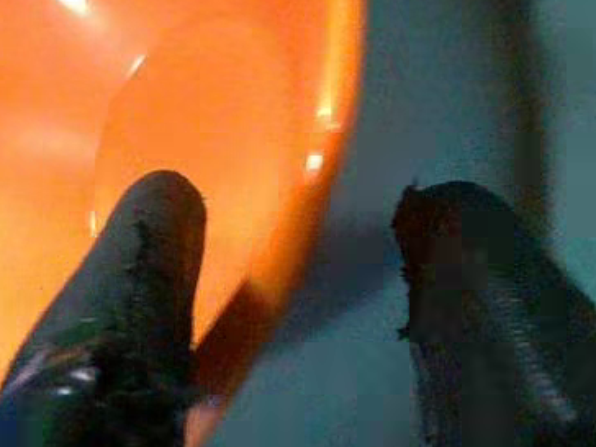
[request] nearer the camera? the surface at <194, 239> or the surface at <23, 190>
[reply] the surface at <194, 239>
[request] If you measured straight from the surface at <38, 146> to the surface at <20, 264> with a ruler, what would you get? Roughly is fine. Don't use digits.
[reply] four centimetres
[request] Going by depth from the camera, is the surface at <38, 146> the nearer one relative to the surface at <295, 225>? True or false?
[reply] false
